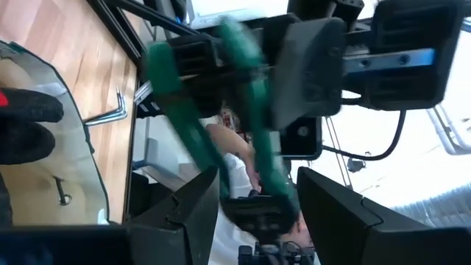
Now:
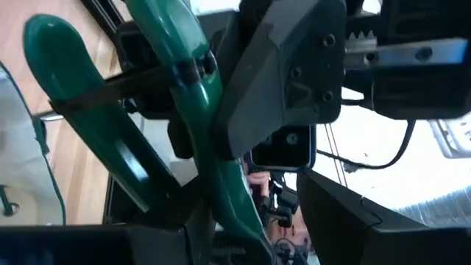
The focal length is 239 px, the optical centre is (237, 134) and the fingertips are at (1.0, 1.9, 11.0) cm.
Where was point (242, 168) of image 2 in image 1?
[275, 144]
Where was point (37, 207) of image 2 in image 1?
[86, 198]
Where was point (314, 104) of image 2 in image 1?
[323, 100]
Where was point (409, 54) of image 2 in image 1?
[392, 59]
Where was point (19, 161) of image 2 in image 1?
[73, 159]
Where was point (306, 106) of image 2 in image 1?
[317, 100]
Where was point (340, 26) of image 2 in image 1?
[342, 40]
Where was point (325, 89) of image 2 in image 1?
[331, 87]
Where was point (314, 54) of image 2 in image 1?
[322, 61]
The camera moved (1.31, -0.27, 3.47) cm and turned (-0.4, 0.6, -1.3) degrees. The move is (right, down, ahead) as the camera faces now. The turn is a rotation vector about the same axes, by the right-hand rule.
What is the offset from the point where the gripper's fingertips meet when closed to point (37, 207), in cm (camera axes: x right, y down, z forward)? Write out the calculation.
Same point in image 1: (86, 198)
Lens distortion: small
Without the rotation = (86, 198) rotated by (0.4, -0.6, 1.3) degrees = (81, 193)
Shift in x = 81 - 37 = 44 px
Pixels from centre = 81 - 237 = -156 px
Depth = (focal length * move right - pixels from centre * move ahead) / shift = (239 * 1.31 - (-156) * 3.47) / 44 = (313.09 - (-541.32)) / 44 = 854.41 / 44 = 19.4 cm
Right of the camera: about -16.4 cm
Down from the camera: about 6.0 cm
From the fingertips = (right, down, depth) - fingertips = (-16.4, 6.0, 19.4) - (1.0, 1.9, 11.0) = (-17.4, 4.1, 8.4) cm
Between the fingers? no
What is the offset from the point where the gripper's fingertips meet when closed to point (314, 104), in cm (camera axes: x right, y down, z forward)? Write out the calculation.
Same point in image 1: (323, 100)
Lens distortion: small
Without the rotation = (323, 100) rotated by (0.4, -0.6, 1.3) degrees = (321, 100)
Shift in x = 321 - 314 = 7 px, too small to triangulate
Depth by eye: about 10.9 cm
Right of the camera = (x - centre x) * depth / focal length = (314 - 237) * 10.9 / 239 = 3.5 cm
Down from the camera = (y - centre y) * depth / focal length = (104 - 134) * 10.9 / 239 = -1.4 cm
From the fingertips = (right, down, depth) - fingertips = (3.5, -1.4, 10.9) - (1.0, 1.9, 11.0) = (2.5, -3.3, -0.1) cm
Between the fingers? no
